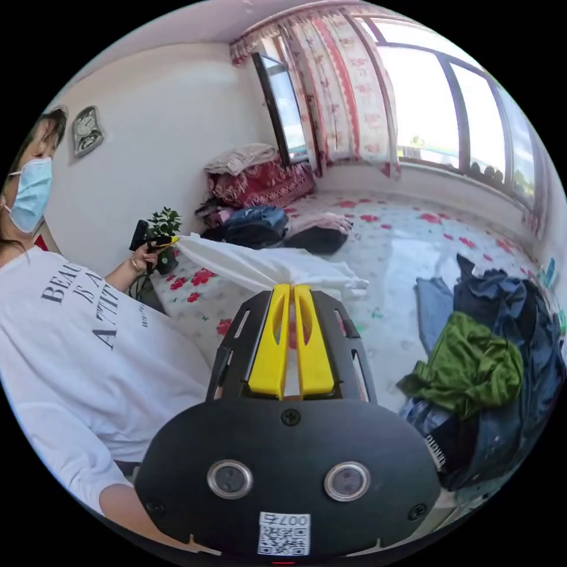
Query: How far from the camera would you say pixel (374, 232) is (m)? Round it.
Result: 0.99 m
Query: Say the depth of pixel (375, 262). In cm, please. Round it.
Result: 77 cm
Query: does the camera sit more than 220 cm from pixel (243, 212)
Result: nope
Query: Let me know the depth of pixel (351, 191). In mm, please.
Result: 1636 mm
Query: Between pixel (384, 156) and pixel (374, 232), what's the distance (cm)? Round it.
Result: 106 cm
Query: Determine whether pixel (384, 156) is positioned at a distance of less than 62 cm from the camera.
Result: nope
